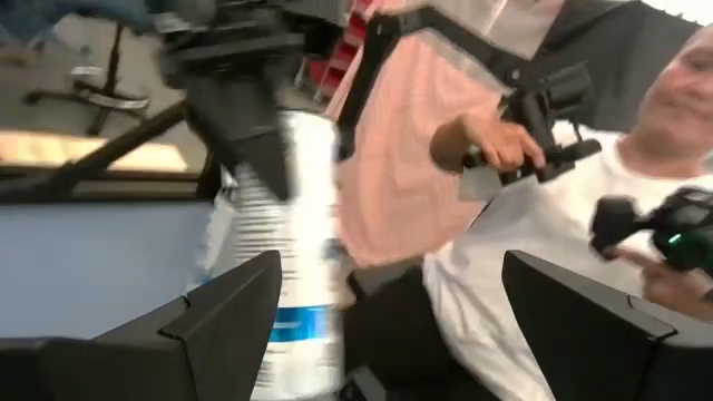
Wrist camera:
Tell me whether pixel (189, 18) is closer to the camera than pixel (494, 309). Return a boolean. true
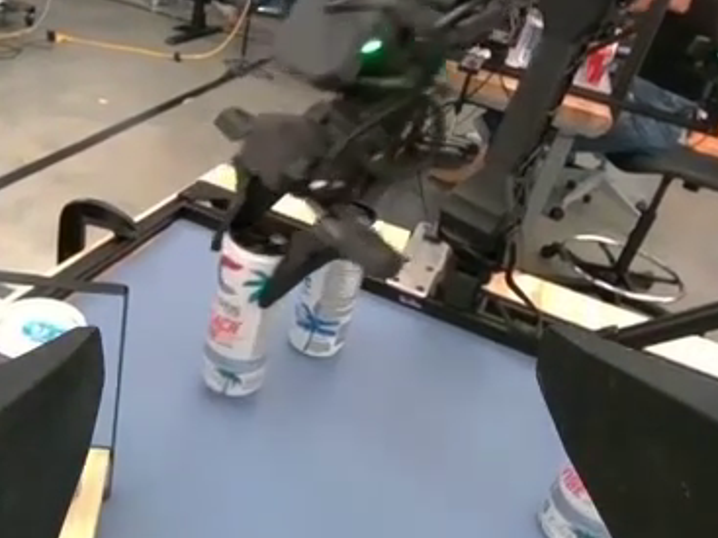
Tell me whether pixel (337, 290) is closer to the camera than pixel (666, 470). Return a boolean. false
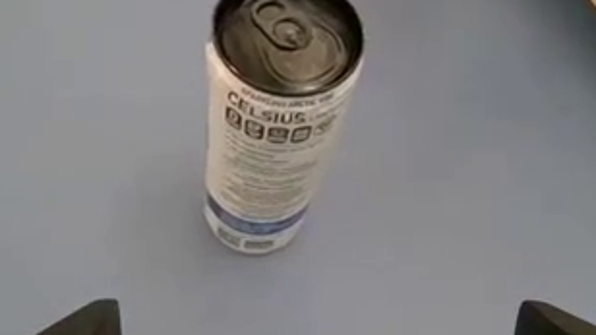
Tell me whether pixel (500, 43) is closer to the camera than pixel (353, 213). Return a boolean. false
